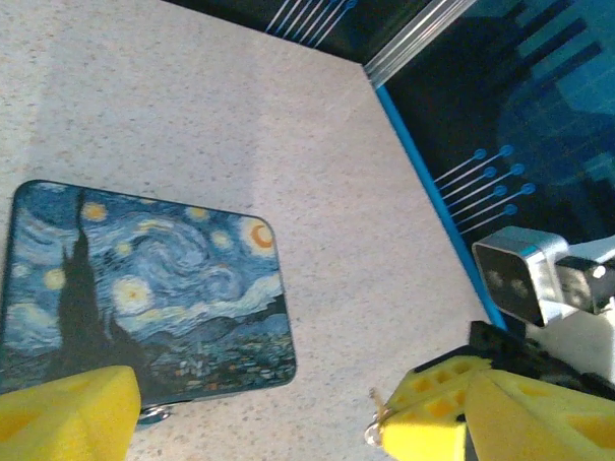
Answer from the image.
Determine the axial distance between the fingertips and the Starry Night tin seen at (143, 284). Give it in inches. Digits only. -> 5.1
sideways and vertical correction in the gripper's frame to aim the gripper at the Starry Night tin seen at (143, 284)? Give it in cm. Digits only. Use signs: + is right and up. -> [-9.4, -5.6]
